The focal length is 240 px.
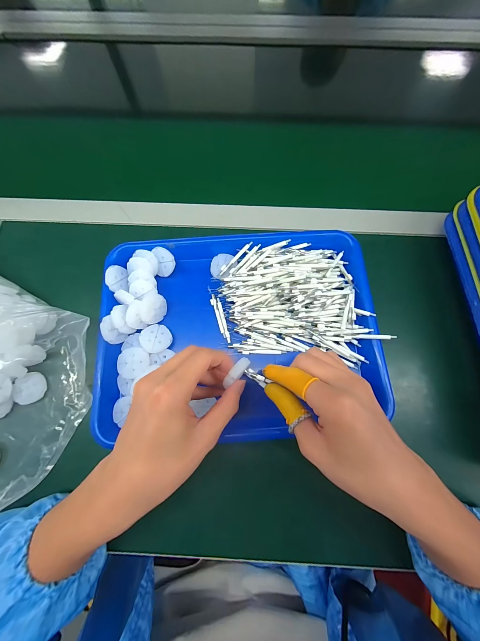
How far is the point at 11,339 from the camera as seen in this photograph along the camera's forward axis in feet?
0.917

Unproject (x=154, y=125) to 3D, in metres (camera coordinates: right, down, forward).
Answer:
(-0.222, -0.507, 0.624)

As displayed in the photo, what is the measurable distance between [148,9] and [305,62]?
0.689m

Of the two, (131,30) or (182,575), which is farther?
(131,30)

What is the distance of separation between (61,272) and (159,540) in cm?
38.3

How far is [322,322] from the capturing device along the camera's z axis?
293 millimetres

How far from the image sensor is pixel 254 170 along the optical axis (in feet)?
2.476

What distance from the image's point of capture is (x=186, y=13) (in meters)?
0.896

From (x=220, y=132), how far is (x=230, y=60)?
141.7cm

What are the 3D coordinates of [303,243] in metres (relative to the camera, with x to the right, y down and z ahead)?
(0.084, -0.102, 0.318)

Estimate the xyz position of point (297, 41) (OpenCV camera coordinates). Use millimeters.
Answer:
(236, -1148, 984)

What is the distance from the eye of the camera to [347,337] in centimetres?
28.7

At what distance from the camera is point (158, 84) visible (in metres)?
1.604

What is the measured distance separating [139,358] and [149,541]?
19.1cm

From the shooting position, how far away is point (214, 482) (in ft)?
0.842

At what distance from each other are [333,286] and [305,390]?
0.514 ft

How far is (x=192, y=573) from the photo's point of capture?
0.335m

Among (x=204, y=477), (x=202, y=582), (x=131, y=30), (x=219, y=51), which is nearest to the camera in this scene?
(x=204, y=477)

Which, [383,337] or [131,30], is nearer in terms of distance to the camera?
[383,337]

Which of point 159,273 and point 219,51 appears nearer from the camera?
point 159,273

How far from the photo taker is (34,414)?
28.6 centimetres

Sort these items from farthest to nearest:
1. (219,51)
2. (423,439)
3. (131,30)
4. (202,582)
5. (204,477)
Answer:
(219,51), (131,30), (202,582), (423,439), (204,477)

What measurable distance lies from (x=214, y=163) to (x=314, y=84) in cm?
101.3
